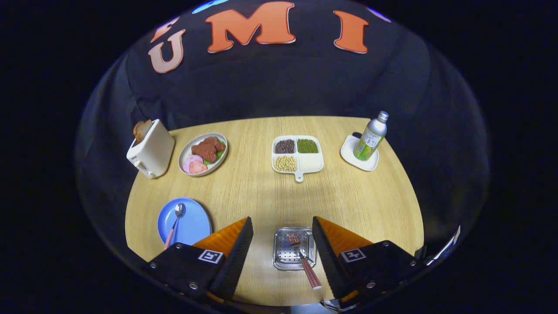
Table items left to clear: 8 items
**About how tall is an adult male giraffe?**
An adult male giraffe is about 5 to 5.5 metres tall.

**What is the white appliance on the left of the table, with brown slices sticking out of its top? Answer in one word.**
Toaster

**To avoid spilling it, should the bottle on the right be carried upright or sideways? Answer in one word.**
Upright

**Does the round blue plate at pixel x=185, y=223 or the point at x=349, y=145 sit farther from the camera?**
point at x=349, y=145

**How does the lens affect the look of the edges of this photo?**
The wide fisheye lens curves the scene and leaves the edges dark.

**What is the depth value of the point at x=233, y=254, in centimeters? A rough figure will do. Just the number.**
7

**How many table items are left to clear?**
8 items

